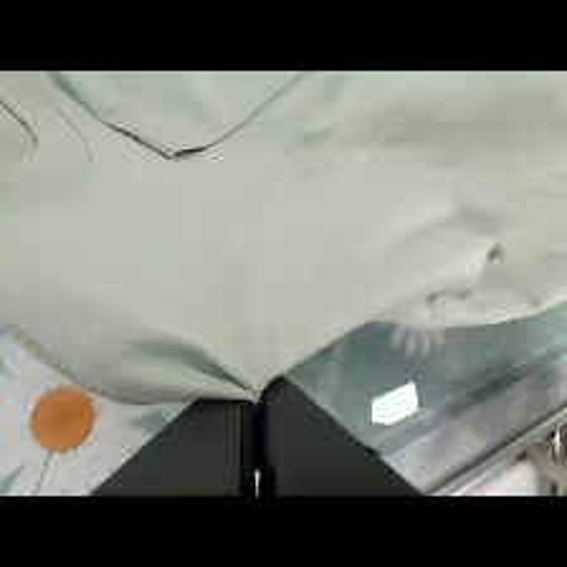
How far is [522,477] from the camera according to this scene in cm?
63.1

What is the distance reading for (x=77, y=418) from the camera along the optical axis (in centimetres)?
36.9

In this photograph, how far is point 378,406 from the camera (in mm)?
513

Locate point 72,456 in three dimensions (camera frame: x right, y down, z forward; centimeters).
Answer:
(-11.7, 10.0, 37.0)

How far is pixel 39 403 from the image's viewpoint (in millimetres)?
356

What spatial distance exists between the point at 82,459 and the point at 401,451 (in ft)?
0.909

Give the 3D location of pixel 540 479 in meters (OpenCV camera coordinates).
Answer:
(0.295, 0.199, 0.649)

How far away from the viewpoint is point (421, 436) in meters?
0.542

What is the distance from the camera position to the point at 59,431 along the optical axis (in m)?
0.364

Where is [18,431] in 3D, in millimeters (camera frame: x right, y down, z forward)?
(-142, 80, 352)

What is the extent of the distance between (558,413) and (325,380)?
1.083 feet

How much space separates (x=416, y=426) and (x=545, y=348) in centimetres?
20.5

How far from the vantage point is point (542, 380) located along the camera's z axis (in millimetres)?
646

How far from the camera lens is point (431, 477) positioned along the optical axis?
556 millimetres

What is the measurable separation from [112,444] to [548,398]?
1.585 feet

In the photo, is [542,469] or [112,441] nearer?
[112,441]

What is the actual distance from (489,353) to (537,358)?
82 mm

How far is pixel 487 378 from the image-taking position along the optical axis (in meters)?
0.594

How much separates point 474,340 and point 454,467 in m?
0.121

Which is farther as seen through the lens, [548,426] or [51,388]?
[548,426]
